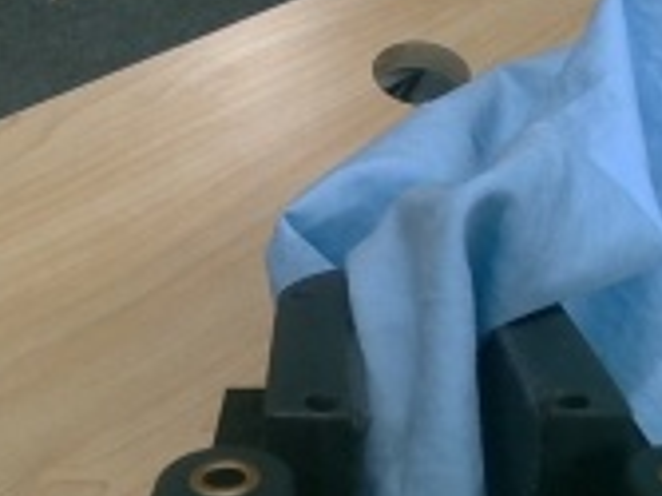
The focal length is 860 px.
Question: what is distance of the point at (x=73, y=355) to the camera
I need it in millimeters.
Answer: It's roughly 323mm from the lens.

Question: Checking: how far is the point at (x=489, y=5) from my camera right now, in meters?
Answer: It's roughly 0.477m from the lens.

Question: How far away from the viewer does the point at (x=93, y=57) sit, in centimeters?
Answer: The point at (x=93, y=57) sits about 132.7cm away.

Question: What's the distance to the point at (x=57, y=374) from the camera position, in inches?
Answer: It's 12.5in away.

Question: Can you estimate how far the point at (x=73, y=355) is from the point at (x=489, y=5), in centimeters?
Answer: Around 29.5cm.

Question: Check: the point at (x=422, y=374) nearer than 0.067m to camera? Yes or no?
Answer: No.

